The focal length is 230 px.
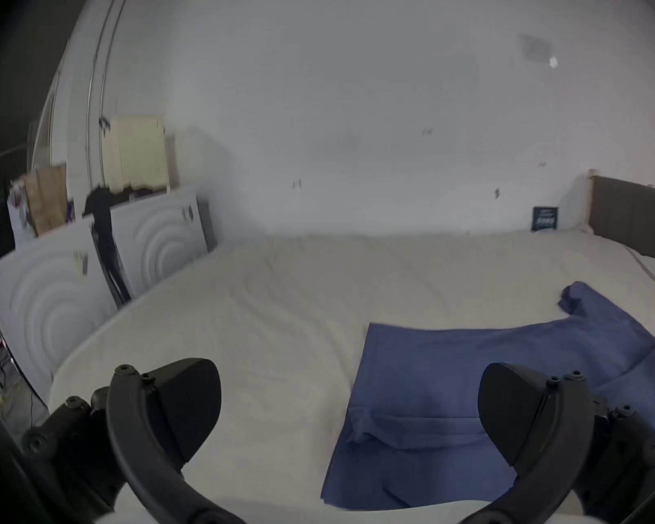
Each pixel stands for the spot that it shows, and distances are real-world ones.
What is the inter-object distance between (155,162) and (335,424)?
154.2 centimetres

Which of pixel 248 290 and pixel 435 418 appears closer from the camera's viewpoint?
pixel 435 418

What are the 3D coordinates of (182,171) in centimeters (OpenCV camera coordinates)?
(-99.1, -58.4, 129.4)

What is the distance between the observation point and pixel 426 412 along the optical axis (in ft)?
0.828

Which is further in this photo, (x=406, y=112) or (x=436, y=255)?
(x=406, y=112)

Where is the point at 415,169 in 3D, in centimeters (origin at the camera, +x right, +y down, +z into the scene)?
(39.1, -41.6, 94.1)

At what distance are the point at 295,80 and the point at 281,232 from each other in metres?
0.810

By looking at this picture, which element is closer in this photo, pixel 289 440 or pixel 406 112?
pixel 289 440

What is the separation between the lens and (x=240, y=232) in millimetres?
1331

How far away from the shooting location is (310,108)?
3.123 ft

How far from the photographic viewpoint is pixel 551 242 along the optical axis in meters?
0.650

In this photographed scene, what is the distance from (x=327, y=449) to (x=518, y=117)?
1.347m

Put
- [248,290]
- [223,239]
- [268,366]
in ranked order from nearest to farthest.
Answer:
[268,366] → [248,290] → [223,239]

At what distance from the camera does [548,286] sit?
419 millimetres

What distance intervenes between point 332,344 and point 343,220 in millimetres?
800

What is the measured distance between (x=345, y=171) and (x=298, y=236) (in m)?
0.407

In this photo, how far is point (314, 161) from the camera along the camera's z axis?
3.460ft

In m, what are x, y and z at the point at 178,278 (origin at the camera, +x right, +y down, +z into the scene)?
(-0.582, 0.072, 0.790)

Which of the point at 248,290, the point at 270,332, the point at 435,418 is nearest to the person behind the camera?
the point at 435,418

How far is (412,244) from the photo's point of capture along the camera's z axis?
2.806ft

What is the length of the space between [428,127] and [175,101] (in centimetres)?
160.4

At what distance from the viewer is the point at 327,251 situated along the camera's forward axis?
0.894 meters

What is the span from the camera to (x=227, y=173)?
1209 millimetres
